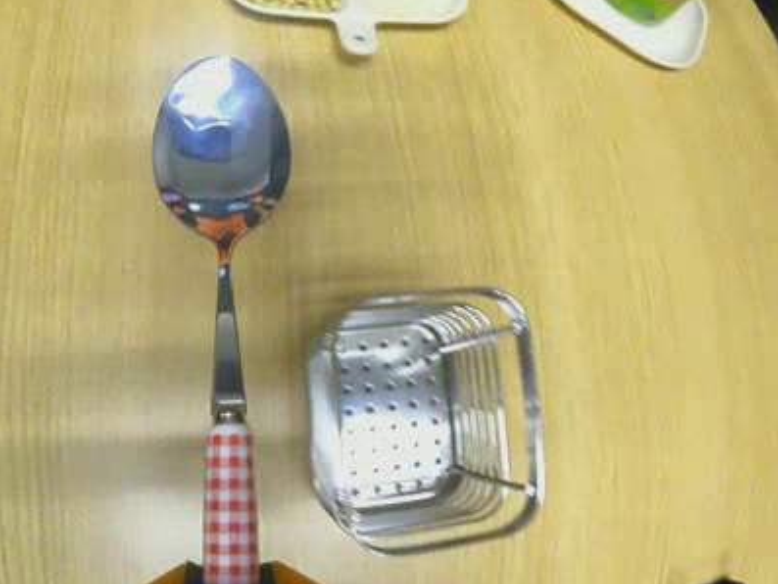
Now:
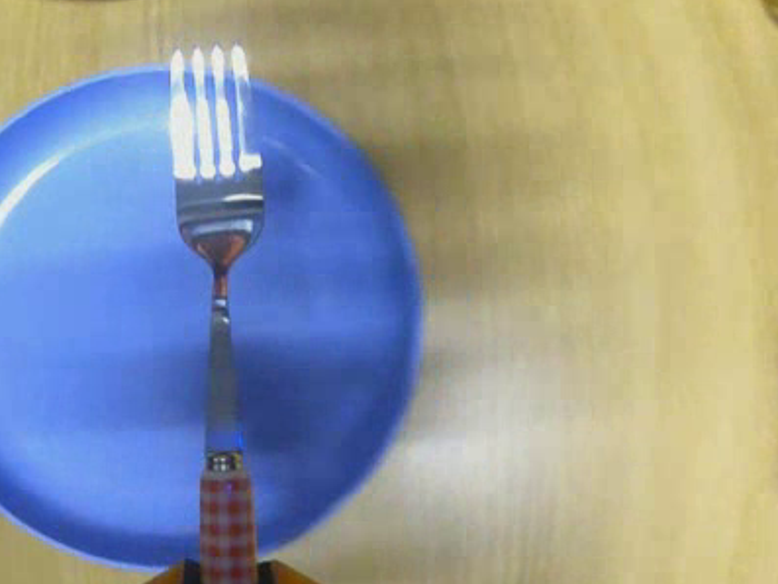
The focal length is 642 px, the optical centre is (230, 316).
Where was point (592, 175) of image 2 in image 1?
[107, 192]
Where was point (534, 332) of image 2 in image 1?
[45, 308]
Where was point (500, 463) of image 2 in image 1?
[19, 408]
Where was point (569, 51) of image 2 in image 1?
[115, 102]
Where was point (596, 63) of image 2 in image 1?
[135, 109]
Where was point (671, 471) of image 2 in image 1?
[174, 430]
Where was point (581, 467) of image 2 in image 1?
[85, 417]
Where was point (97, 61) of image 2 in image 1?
out of view
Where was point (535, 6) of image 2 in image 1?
[101, 71]
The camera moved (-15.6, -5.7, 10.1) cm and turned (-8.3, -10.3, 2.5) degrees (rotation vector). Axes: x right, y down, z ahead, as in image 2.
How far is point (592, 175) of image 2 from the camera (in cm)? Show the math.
In image 1: (107, 192)
Lens distortion: too large to triangulate
Estimated depth ~ 22.4 cm
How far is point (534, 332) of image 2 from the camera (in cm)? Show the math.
In image 1: (45, 308)
Lens distortion: too large to triangulate
Estimated depth ~ 23.1 cm
